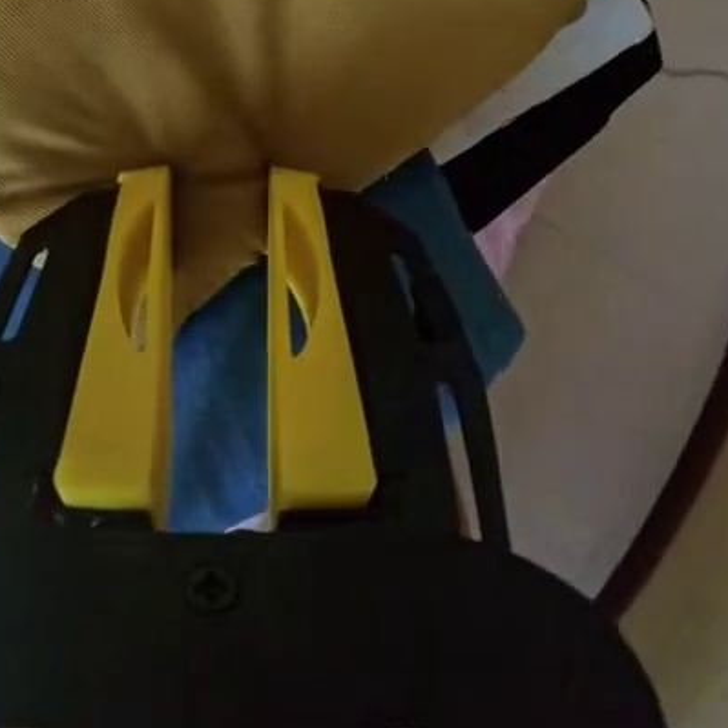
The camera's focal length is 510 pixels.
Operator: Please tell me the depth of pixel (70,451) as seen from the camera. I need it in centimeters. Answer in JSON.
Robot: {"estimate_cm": 6.3}
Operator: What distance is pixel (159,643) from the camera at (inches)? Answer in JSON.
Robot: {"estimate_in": 1.9}
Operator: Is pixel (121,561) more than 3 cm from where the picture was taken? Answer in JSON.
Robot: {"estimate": true}
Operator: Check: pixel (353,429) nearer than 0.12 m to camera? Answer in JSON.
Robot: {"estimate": true}
